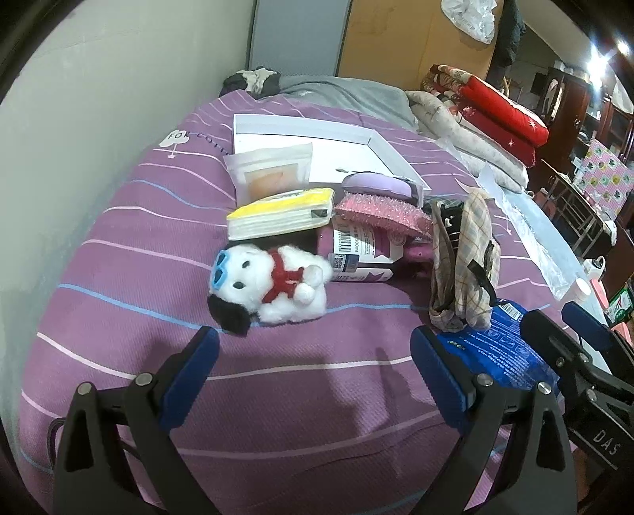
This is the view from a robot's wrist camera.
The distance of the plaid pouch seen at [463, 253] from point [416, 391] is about 8.4 cm.
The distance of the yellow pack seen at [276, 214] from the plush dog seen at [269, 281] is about 4.1 cm.
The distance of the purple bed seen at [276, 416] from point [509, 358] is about 15.2 cm.
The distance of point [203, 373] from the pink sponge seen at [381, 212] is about 14.6 cm.
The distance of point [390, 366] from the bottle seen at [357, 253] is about 8.5 cm.
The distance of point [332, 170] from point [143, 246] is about 26.7 cm.
